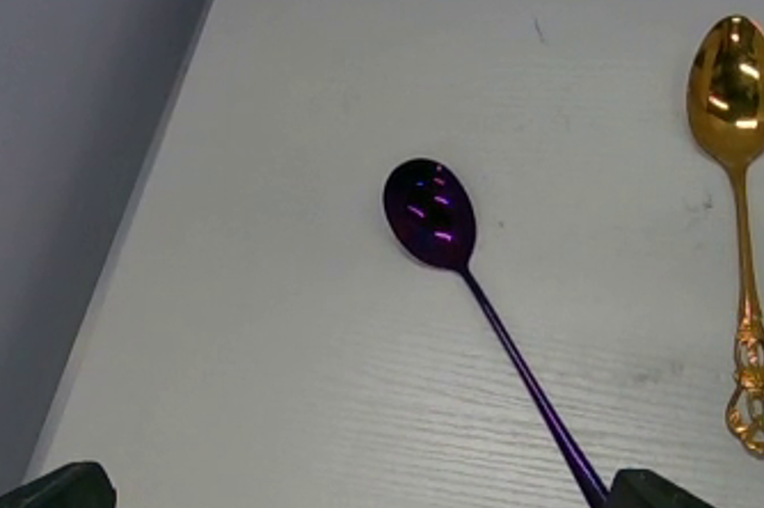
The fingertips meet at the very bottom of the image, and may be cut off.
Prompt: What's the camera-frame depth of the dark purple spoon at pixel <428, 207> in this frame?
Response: about 41.2 centimeters

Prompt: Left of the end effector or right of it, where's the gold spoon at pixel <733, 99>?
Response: right

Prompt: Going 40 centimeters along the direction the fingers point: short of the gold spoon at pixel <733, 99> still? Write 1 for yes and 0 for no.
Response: 0

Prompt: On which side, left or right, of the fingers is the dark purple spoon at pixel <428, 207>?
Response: right

